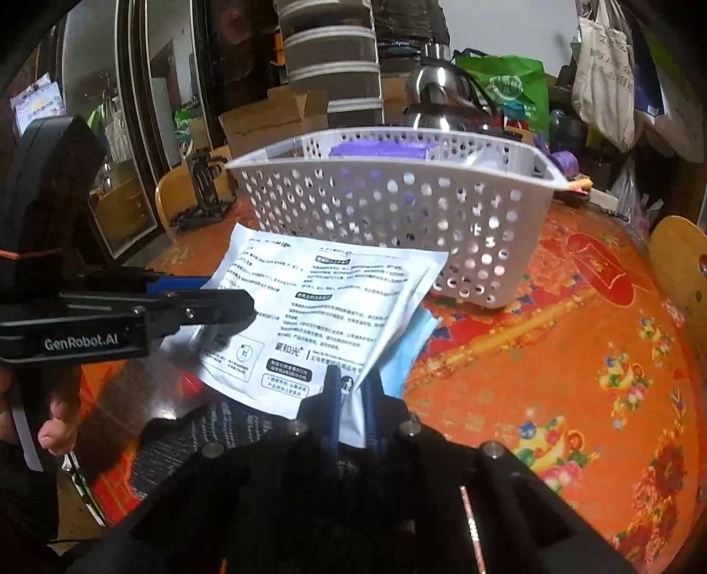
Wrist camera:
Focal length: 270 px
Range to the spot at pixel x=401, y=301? 13.3 cm
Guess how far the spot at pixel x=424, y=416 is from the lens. 15.7 cm
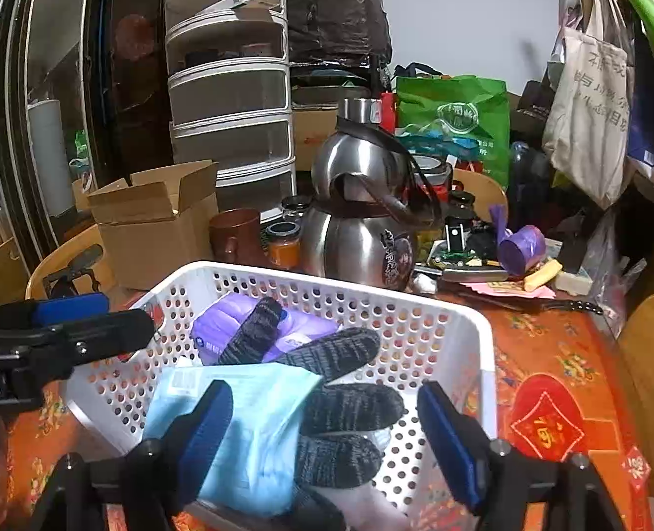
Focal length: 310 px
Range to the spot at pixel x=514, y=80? 90.2 cm
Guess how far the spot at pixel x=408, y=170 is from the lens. 34.7 cm
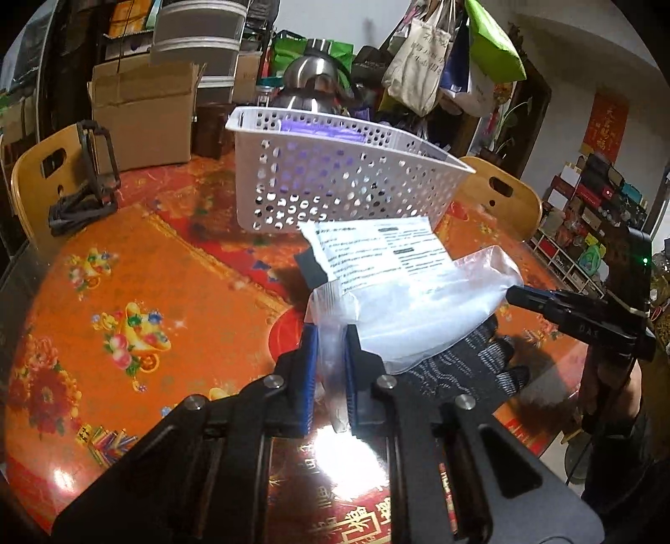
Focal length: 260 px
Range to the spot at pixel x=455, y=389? 16.1 cm
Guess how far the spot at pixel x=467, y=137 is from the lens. 184.9 cm
